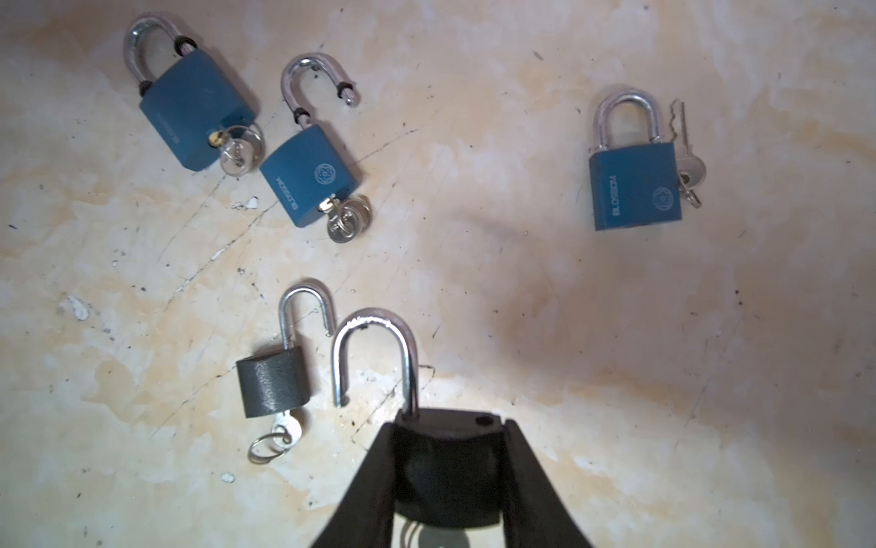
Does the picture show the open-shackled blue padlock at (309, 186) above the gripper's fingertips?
Yes.
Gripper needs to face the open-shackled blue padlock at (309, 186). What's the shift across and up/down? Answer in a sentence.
The horizontal and vertical correction to target the open-shackled blue padlock at (309, 186) is 6.4 centimetres to the left and 5.3 centimetres up.
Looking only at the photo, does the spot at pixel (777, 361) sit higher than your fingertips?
Yes.
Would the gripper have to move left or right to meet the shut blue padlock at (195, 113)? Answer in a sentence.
Horizontally, the shut blue padlock at (195, 113) is offset from the gripper to the left.
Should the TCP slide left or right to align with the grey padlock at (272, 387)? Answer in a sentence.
Compared with the jaws, the grey padlock at (272, 387) is off to the left.
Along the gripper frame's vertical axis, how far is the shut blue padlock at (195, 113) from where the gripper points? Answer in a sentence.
In the end effector frame, the vertical misalignment between the approach axis and the shut blue padlock at (195, 113) is 8.3 centimetres up.
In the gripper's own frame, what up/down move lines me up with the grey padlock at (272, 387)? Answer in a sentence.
In the end effector's frame, the vertical correction needed to align with the grey padlock at (272, 387) is 3.3 centimetres down.
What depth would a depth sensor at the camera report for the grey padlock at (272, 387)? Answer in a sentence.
The picture puts the grey padlock at (272, 387) at a depth of 15.5 centimetres.
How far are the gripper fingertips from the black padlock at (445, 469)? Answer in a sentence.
Measured at the fingertips, my distance to the black padlock at (445, 469) is 1.2 centimetres.
